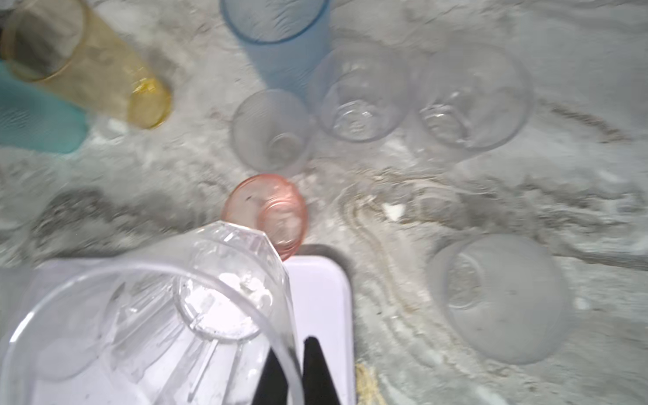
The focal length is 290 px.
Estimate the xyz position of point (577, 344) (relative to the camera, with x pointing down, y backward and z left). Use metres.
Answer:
(0.117, -0.290, -0.224)

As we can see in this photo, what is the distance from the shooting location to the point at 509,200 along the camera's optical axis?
1.019ft

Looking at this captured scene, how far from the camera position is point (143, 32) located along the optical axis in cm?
37.0

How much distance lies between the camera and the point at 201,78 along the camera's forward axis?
0.355 meters

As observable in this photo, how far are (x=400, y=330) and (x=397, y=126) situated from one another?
0.644ft

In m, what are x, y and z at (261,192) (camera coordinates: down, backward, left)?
(-0.011, -0.324, 0.072)

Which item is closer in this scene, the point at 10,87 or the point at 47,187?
the point at 10,87

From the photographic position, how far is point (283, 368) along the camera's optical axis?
0.073 meters

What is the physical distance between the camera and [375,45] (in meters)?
0.343

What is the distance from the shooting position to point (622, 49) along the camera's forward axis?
0.324m

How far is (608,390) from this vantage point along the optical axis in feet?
0.931

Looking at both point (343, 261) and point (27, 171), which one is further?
point (27, 171)

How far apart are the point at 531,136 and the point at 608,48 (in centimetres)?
11.8

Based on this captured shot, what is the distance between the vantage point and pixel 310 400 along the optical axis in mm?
70

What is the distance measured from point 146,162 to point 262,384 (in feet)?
1.162

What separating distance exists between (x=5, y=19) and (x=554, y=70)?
29.10 inches
